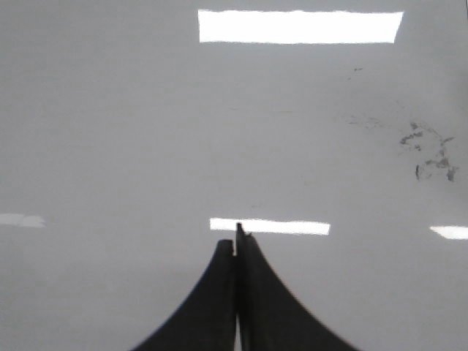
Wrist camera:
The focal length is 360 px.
to reach the white bar at (295, 27) do the jaws go right? (Y/N)
Answer: Y
Along the direction of approach, how far does the white bar at (295, 27) lie ahead of the tips, in inches? Number only.
Answer: 12.3
From the gripper's perspective, how far above or below its aim is the white bar at (295, 27), in inches?
Answer: 2.9 up
